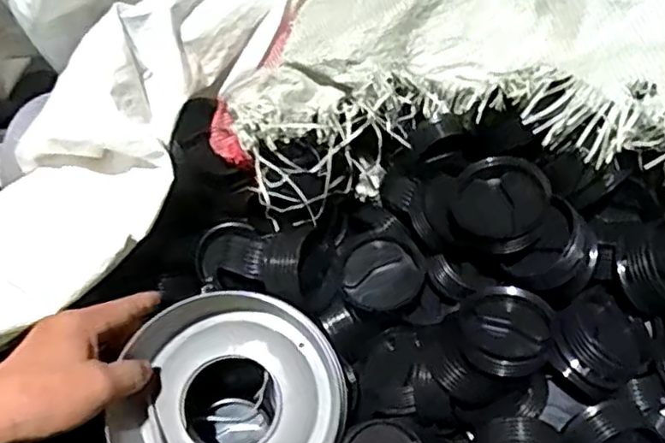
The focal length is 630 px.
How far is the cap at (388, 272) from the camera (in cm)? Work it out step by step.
Opposite edges: (342, 276), (425, 276)
Physical span ≈ 6.6 cm
Span in pixels = 425 - 342 = 83 px
Distance = focal length · physical span / span in pixels = 630 · 6.6 / 83 = 50.1 cm
